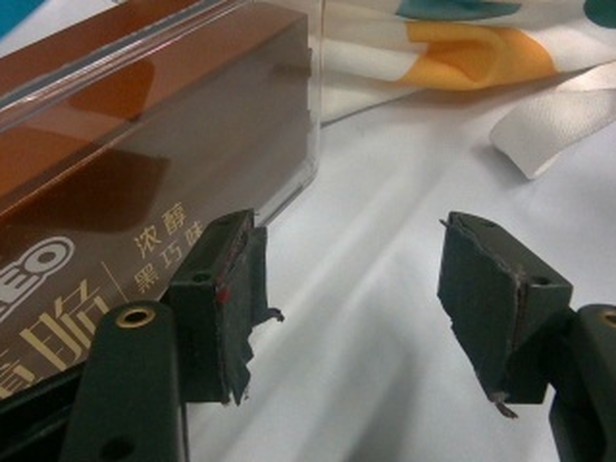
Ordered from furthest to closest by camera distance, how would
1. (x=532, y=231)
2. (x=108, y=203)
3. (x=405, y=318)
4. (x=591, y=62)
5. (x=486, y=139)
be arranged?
(x=591, y=62)
(x=486, y=139)
(x=532, y=231)
(x=405, y=318)
(x=108, y=203)

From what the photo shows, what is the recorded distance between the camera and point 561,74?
0.666ft

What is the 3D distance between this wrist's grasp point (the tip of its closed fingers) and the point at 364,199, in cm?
5.0

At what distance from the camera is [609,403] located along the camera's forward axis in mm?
53

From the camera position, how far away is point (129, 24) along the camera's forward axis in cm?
11.1

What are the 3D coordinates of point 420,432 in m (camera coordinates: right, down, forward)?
(0.029, 0.052, 0.107)

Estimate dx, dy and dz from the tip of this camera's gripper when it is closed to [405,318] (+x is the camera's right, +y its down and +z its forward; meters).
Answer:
(0.019, 0.025, 0.016)

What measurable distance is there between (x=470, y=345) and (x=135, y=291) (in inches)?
3.19

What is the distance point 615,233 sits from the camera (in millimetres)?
149

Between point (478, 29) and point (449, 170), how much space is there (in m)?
0.058

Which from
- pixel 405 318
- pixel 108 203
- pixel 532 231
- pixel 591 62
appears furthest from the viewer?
pixel 591 62

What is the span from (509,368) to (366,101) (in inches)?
5.45

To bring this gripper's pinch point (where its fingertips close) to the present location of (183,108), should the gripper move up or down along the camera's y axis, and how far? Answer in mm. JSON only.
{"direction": "up", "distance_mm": 30}

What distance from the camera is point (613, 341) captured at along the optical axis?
0.197ft

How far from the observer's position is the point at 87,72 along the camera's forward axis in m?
0.067

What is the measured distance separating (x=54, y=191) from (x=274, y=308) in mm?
70

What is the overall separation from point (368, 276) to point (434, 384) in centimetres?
3.8

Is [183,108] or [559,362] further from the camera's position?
[183,108]

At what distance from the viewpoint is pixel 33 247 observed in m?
0.079

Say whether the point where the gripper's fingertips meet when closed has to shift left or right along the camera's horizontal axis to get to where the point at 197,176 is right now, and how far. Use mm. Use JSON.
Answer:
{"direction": "left", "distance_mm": 39}

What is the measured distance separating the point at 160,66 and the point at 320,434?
0.094 metres

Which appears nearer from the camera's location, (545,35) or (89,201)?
(89,201)

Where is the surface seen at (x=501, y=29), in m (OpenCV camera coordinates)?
(0.080, -0.083, 0.171)

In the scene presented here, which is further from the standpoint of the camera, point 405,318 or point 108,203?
point 405,318

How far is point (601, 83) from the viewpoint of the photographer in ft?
0.650

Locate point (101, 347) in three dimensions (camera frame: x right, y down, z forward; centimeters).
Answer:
(-3.0, 1.7, 6.0)

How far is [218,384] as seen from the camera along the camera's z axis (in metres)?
0.071
